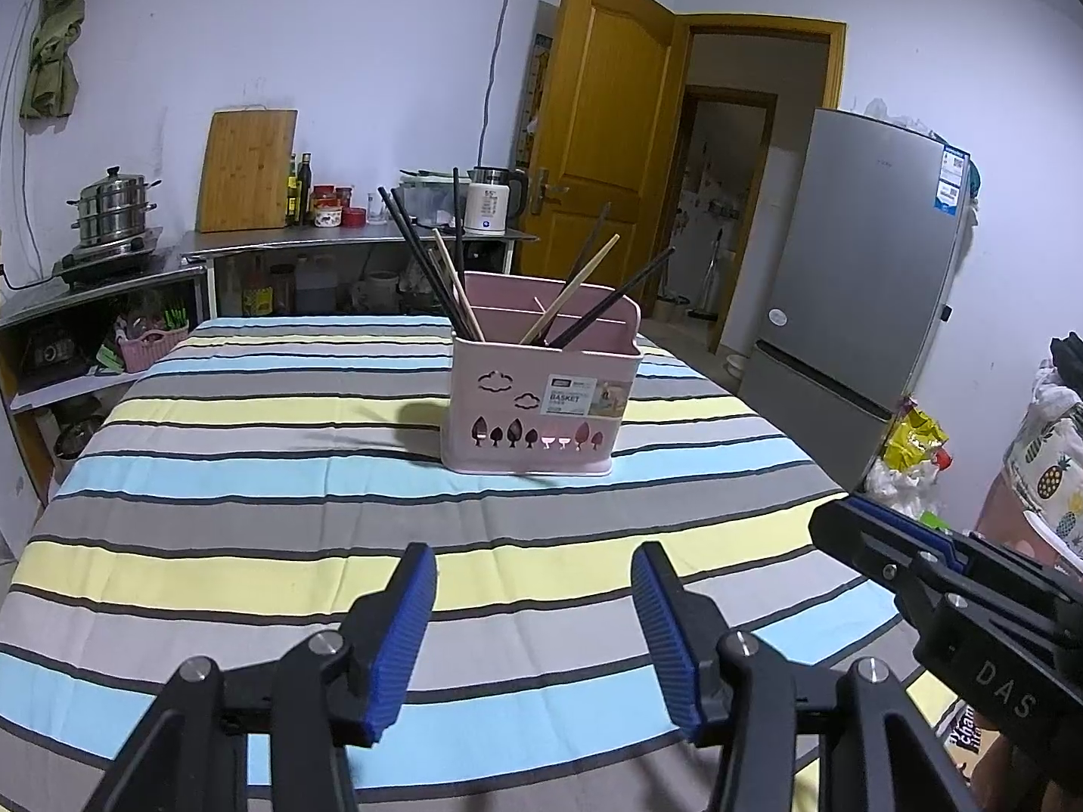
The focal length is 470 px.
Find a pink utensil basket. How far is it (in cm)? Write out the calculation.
Position in the image: (527, 409)
Edges: (452, 369), (630, 391)
Apparent span = sqrt((630 - 452)^2 + (391 - 369)^2) = 179 px
Real span ≈ 13.8 cm
Depth = focal length * real span / apparent span = 470 * 13.8 / 179 = 36.2 cm
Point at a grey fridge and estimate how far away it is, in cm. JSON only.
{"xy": [854, 310], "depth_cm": 100.0}
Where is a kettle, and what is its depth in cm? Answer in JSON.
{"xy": [493, 201], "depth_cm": 140.4}
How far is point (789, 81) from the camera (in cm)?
206.3
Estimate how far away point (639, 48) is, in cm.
145.5
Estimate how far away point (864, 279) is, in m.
0.953
